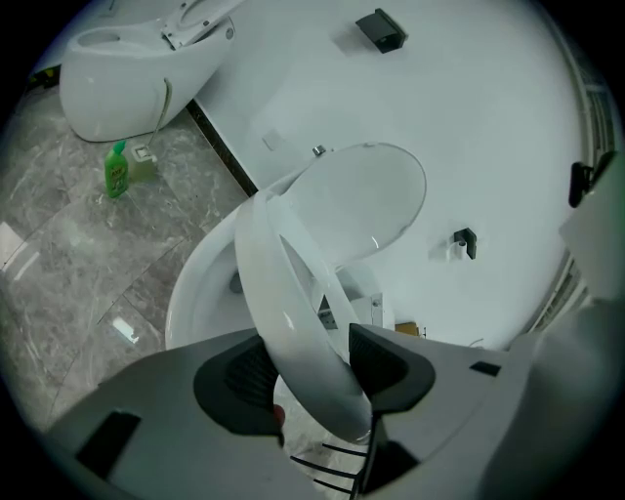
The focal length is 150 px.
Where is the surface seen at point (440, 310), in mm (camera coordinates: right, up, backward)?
(1109, -518, -1004)

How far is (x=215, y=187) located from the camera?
67.4 centimetres

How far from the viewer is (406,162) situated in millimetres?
341

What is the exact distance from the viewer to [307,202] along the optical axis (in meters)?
0.423

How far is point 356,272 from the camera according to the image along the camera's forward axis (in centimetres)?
100.5

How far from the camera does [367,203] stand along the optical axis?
1.369 ft

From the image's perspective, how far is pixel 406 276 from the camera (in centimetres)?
90.8

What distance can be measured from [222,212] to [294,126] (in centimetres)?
55.6

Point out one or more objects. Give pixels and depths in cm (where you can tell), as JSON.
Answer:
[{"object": "green bottle", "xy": [117, 169]}, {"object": "seat", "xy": [294, 321]}, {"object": "lid", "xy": [376, 201], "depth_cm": 41.2}]

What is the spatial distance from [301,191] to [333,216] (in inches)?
4.81

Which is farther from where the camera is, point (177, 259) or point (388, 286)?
point (388, 286)

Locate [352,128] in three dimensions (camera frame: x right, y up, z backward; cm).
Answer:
(16.6, 53.8, -52.5)

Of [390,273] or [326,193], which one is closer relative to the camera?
[326,193]

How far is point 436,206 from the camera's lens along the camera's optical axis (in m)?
0.609

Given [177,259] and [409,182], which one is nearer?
[409,182]

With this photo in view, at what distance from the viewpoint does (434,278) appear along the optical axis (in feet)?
2.801

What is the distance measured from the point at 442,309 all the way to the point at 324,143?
1.518 m

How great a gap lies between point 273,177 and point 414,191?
0.687 meters
